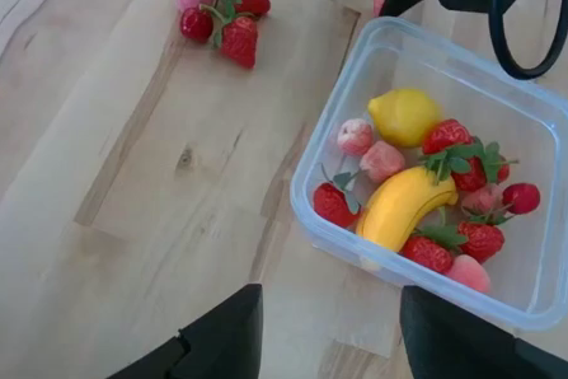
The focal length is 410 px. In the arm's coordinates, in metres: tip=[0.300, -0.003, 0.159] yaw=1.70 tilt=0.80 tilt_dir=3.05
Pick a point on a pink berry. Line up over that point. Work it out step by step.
Pink berry: at (384, 160)
Spot straight below the gripper: (257, 366)
Error right in the picture ≈ 0.078 m
Error up in the picture ≈ 0.135 m
Picture right, in the arm's axes = (cos(yaw), sin(yaw)) = (cos(1.70), sin(1.70)) = (-0.129, 0.992)
Picture up, in the arm's axes = (-sin(yaw), cos(yaw)) = (-0.992, -0.129)
Move = error right × picture right + error up × picture up = 0.078 × (-0.129, 0.992) + 0.135 × (-0.992, -0.129) = (-0.144, 0.060) m
Goal = tip + move = (0.300, -0.003) + (-0.144, 0.060) = (0.156, 0.057) m
Distance to move = √((-0.144)² + 0.060²) = 0.156 m
Lined up before moving (within 0.02 m)? 0.156 ≥ 0.02, so no
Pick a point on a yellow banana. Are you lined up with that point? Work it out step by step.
Yellow banana: at (407, 196)
Spot straight below the gripper: (257, 366)
Error right in the picture ≈ 0.088 m
Error up in the picture ≈ 0.104 m
Picture right, in the arm's axes = (cos(yaw), sin(yaw)) = (cos(1.70), sin(1.70)) = (-0.129, 0.992)
Picture up, in the arm's axes = (-sin(yaw), cos(yaw)) = (-0.992, -0.129)
Move = error right × picture right + error up × picture up = 0.088 × (-0.129, 0.992) + 0.104 × (-0.992, -0.129) = (-0.115, 0.074) m
Goal = tip + move = (0.300, -0.003) + (-0.115, 0.074) = (0.185, 0.071) m
Distance to move = √((-0.115)² + 0.074²) = 0.137 m
Lined up (within 0.02 m)? 0.137 ≥ 0.02, so no
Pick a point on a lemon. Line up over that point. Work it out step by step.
Lemon: at (403, 111)
Spot straight below the gripper: (257, 366)
Error right in the picture ≈ 0.089 m
Error up in the picture ≈ 0.168 m
Picture right, in the arm's axes = (cos(yaw), sin(yaw)) = (cos(1.70), sin(1.70)) = (-0.129, 0.992)
Picture up, in the arm's axes = (-sin(yaw), cos(yaw)) = (-0.992, -0.129)
Move = error right × picture right + error up × picture up = 0.089 × (-0.129, 0.992) + 0.168 × (-0.992, -0.129) = (-0.178, 0.067) m
Goal = tip + move = (0.300, -0.003) + (-0.178, 0.067) = (0.122, 0.064) m
Distance to move = √((-0.178)² + 0.067²) = 0.190 m
Lined up before moving (within 0.02 m)? 0.190 ≥ 0.02, so no
